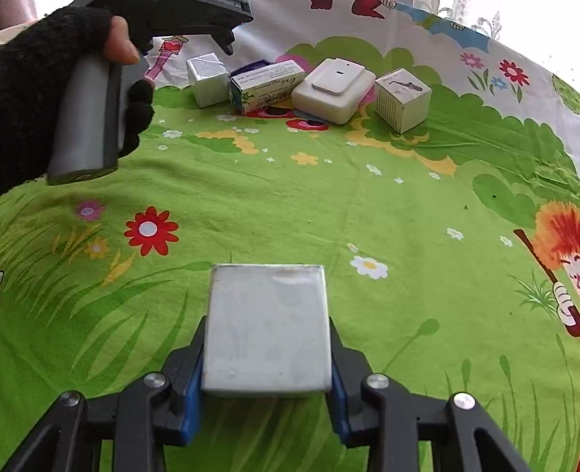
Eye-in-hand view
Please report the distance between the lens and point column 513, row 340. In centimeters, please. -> Somewhere near 12.4cm.
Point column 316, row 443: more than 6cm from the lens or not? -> Yes
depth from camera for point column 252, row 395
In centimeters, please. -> 8.2cm, roughly.
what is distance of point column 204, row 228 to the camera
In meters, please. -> It's about 0.165m away.
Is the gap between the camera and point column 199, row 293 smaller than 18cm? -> Yes
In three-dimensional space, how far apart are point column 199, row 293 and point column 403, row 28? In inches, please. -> They're about 14.3in apart.
